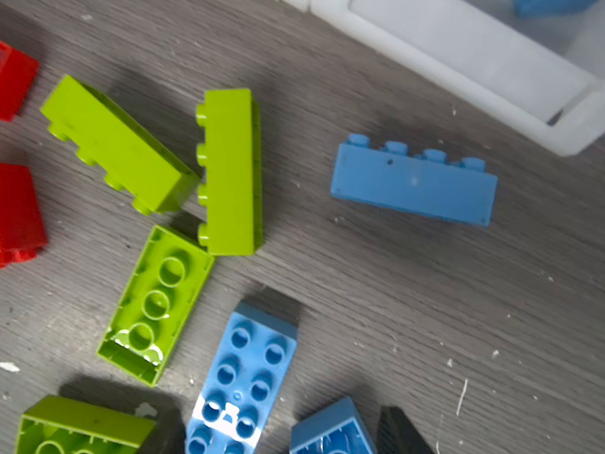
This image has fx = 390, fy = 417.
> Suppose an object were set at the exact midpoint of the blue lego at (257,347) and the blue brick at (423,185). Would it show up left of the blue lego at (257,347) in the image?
No.
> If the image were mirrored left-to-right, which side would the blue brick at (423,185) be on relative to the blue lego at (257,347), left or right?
Left.
